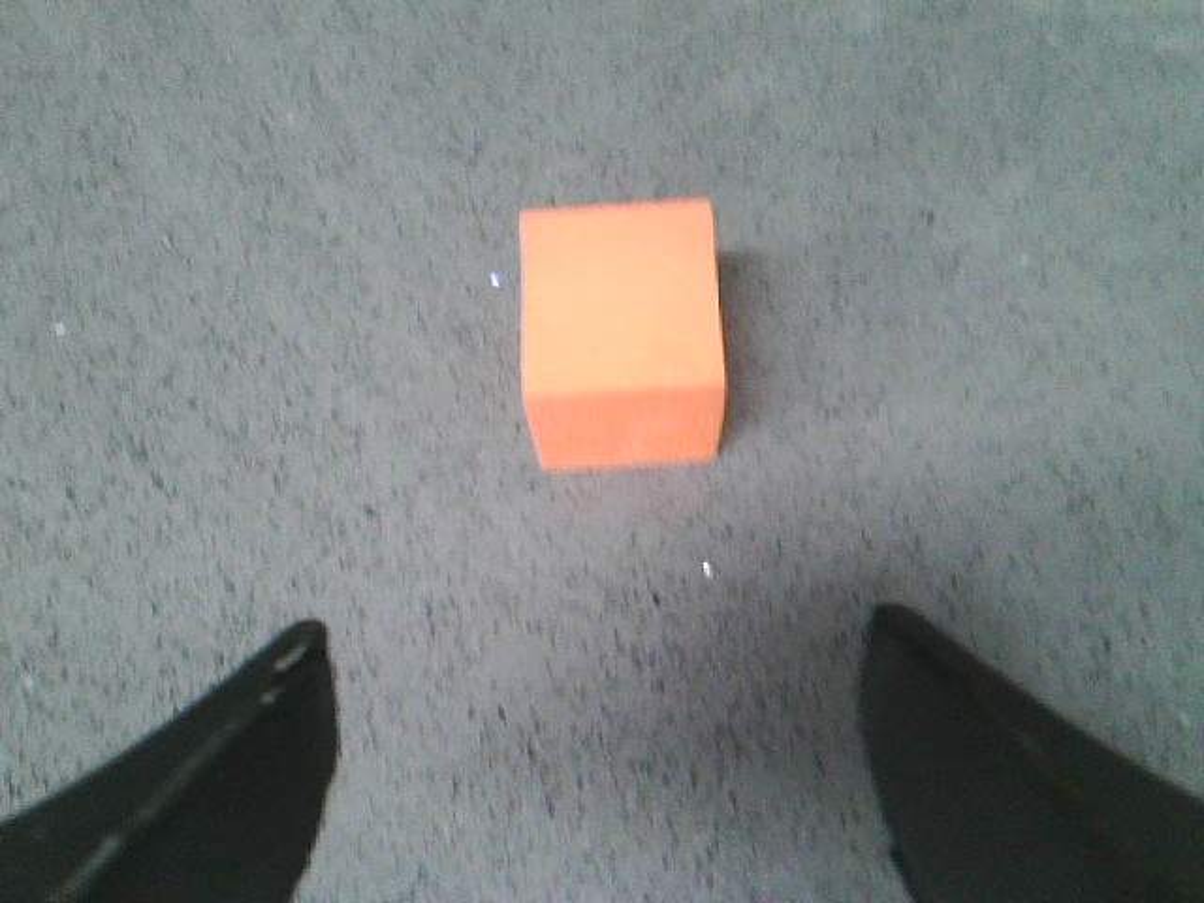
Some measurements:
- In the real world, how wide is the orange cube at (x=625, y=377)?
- 5.8 centimeters
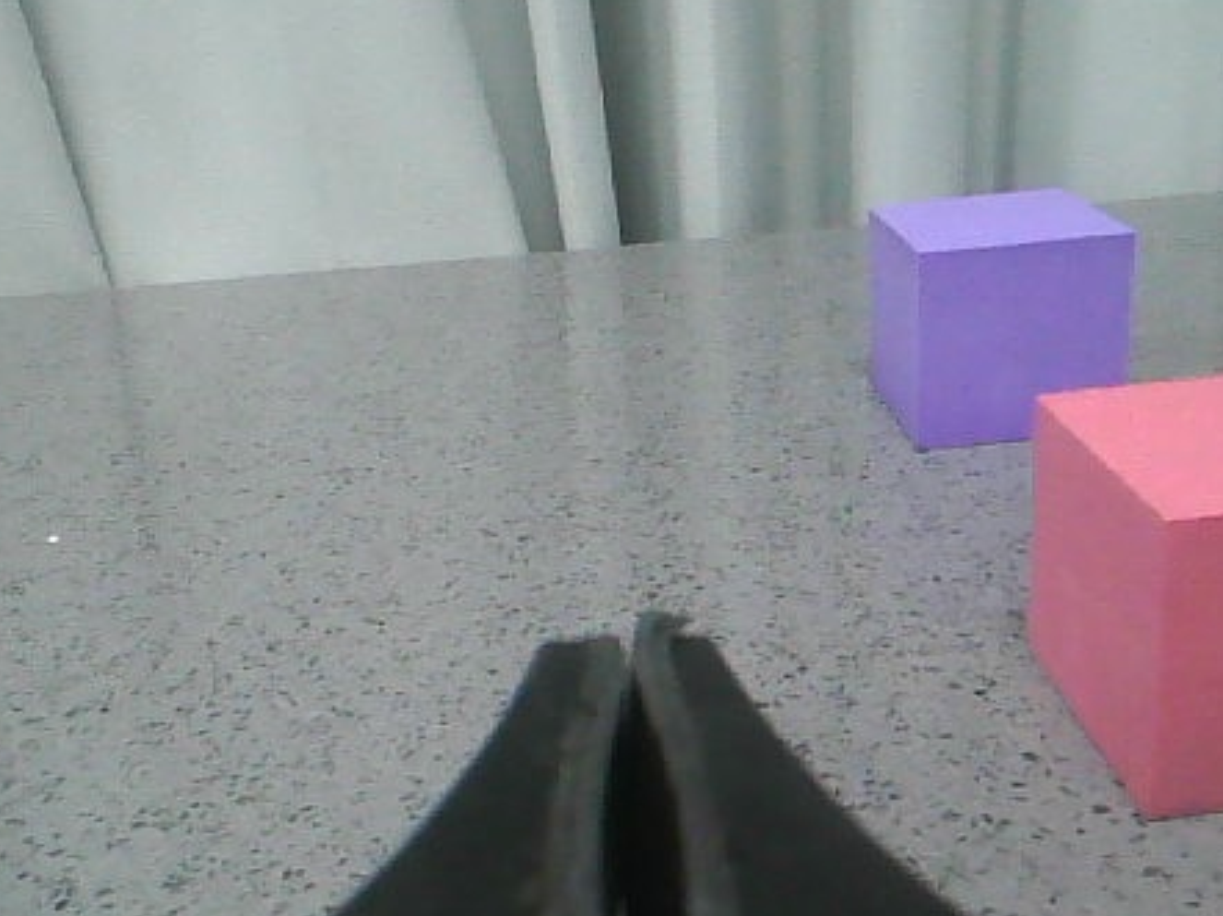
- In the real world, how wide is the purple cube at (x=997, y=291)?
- 7.7 centimeters
